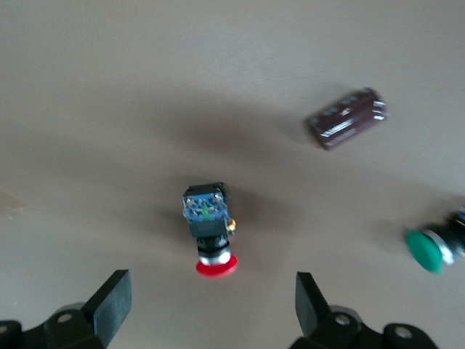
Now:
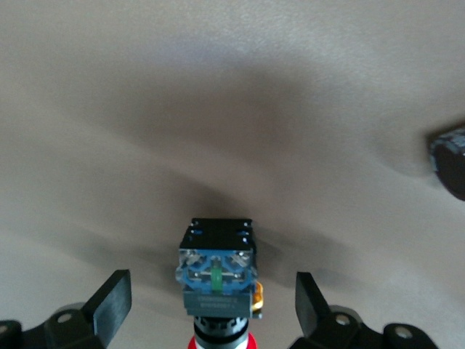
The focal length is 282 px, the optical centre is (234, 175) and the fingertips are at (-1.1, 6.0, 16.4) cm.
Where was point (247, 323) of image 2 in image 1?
[228, 241]
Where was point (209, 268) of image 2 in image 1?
[200, 207]
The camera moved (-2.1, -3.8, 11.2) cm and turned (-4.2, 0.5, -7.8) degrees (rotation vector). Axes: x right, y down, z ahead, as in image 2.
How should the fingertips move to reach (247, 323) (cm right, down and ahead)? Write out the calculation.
In image 1: (228, 241)
Lens distortion: small
Without the rotation = (228, 241) rotated by (4.2, -0.5, 7.8) degrees = (218, 218)
Parallax in y = 218 − 323 = -105 px
Pixels from centre = 218 − 175 = 43 px
Depth = (focal length × move down − pixels from centre × move ahead) ÷ parallax = (282 × (-3.8) − 43 × 11.2) ÷ (-105) = (-1071.6 − 481.6) ÷ (-105) = -1553.2 ÷ (-105) = 14.8 cm
Right of the camera = (x − centre x) × depth ÷ focal length = (247 − 234) × 14.8 ÷ 282 = 0.7 cm
Down from the camera = (y − centre y) × depth ÷ focal length = (323 − 175) × 14.8 ÷ 282 = 7.8 cm
From the fingertips = (right, down, depth) − fingertips = (0.7, 7.8, 14.8) − (-1.1, 6.0, 16.4) = (1.8, 1.8, -1.6) cm
Between the fingers? maybe
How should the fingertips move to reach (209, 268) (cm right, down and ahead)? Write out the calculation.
In image 1: (200, 207)
Lens distortion: small
Without the rotation = (200, 207) rotated by (4.2, -0.5, 7.8) degrees = (195, 181)
Parallax in y = 181 − 268 = -87 px
Pixels from centre = 181 − 175 = 6 px
Depth = (focal length × move down − pixels from centre × move ahead) ÷ parallax = (282 × (-3.8) − 6 × 11.2) ÷ (-87) = (-1071.6 − 67.2) ÷ (-87) = -1138.8 ÷ (-87) = 13.1 cm
Right of the camera = (x − centre x) × depth ÷ focal length = (209 − 234) × 13.1 ÷ 282 = -1.2 cm
Down from the camera = (y − centre y) × depth ÷ focal length = (268 − 175) × 13.1 ÷ 282 = 4.3 cm
From the fingertips = (right, down, depth) − fingertips = (-1.2, 4.3, 13.1) − (-1.1, 6.0, 16.4) = (-0.1, -1.7, -3.3) cm
Between the fingers? no
